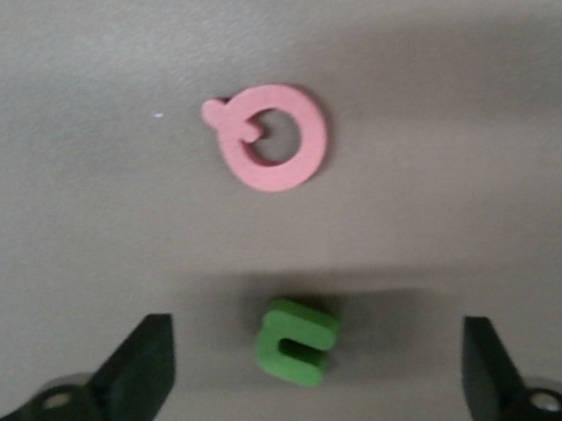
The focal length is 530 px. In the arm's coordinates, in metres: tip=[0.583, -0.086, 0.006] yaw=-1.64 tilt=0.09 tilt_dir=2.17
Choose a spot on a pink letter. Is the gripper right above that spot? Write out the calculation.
Pink letter: at (268, 137)
Where the gripper would land: (319, 340)
Error right in the image ~ -0.015 m
Error up in the image ~ 0.066 m
Image right, in the arm's axes = (cos(yaw), sin(yaw)) = (cos(-1.64), sin(-1.64)) = (-0.069, -0.998)
Image up, in the arm's axes = (-sin(yaw), cos(yaw)) = (0.998, -0.069)
Move = error right * image right + error up * image up = -0.015 * (-0.069, -0.998) + 0.066 * (0.998, -0.069) = (0.067, 0.010) m
Target = tip + move = (0.583, -0.086) + (0.067, 0.010) = (0.650, -0.076) m
Length of the move = sqrt(0.067**2 + 0.010**2) = 0.068 m
Lined up (within 0.02 m)? 0.068 >= 0.02, so no
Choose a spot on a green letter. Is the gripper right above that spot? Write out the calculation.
Green letter: at (293, 340)
Where the gripper would land: (319, 340)
Error right in the image ~ -0.009 m
Error up in the image ~ 0.000 m
Image right, in the arm's axes = (cos(yaw), sin(yaw)) = (cos(-1.64), sin(-1.64)) = (-0.069, -0.998)
Image up, in the arm's axes = (-sin(yaw), cos(yaw)) = (0.998, -0.069)
Move = error right * image right + error up * image up = -0.009 * (-0.069, -0.998) + 0.000 * (0.998, -0.069) = (0.001, 0.009) m
Target = tip + move = (0.583, -0.086) + (0.001, 0.009) = (0.584, -0.077) m
Length of the move = sqrt(0.001**2 + 0.009**2) = 0.009 m
Lined up (within 0.02 m)? 0.009 < 0.02, so yes
